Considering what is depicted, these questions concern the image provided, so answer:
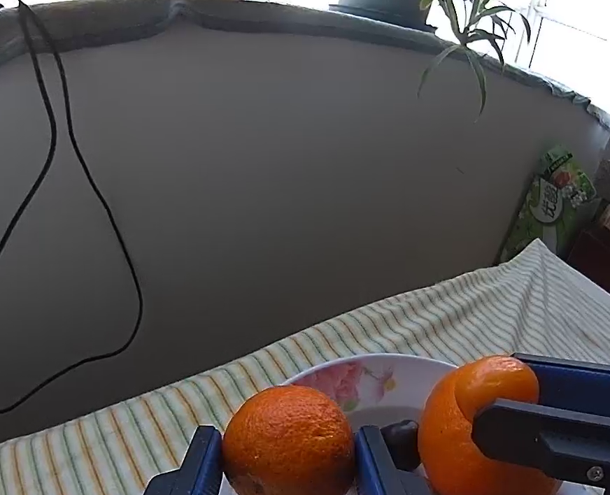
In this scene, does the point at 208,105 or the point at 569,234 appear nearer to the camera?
the point at 208,105

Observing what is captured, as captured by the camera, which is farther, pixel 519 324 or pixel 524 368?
pixel 519 324

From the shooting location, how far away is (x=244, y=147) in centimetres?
39.6

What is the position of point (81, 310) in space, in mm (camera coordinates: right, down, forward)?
(-213, 54, 368)

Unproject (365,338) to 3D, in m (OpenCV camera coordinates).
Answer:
(0.039, 0.058, 0.271)

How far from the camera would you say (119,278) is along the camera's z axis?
38.2 cm

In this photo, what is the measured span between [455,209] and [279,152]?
0.370 meters

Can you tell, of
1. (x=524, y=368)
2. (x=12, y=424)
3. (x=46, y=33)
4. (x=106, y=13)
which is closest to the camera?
(x=524, y=368)

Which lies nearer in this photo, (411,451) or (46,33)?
(411,451)

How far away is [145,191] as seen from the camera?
1.171 feet

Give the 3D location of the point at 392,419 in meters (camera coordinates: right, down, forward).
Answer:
(0.044, 0.085, 0.199)

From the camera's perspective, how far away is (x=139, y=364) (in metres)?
0.442

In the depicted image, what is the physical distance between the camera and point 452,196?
25.63 inches

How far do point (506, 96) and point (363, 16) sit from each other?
0.907 feet

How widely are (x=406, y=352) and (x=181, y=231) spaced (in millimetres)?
243

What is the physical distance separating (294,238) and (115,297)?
0.211 m

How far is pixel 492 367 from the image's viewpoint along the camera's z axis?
13.5 cm

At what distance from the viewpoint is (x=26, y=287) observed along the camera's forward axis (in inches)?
12.61

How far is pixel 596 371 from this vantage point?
0.114 m

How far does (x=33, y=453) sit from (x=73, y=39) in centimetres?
27.2

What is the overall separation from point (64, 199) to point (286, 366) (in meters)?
0.228

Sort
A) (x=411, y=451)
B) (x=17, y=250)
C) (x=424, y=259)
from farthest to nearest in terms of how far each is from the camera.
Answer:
(x=424, y=259)
(x=17, y=250)
(x=411, y=451)

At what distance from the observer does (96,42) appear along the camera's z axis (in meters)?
0.266
